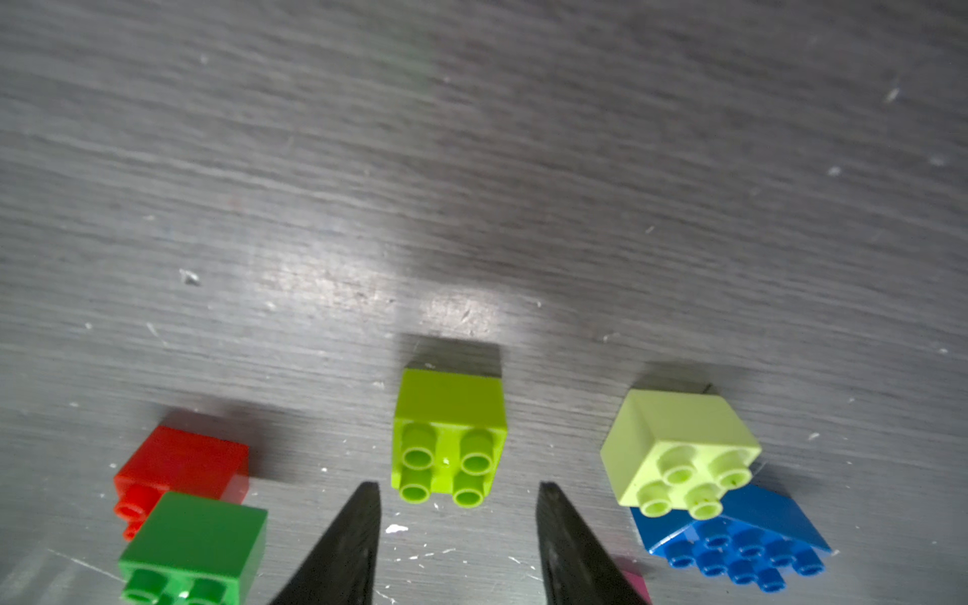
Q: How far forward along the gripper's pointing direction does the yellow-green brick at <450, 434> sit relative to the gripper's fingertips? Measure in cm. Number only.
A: 0.7
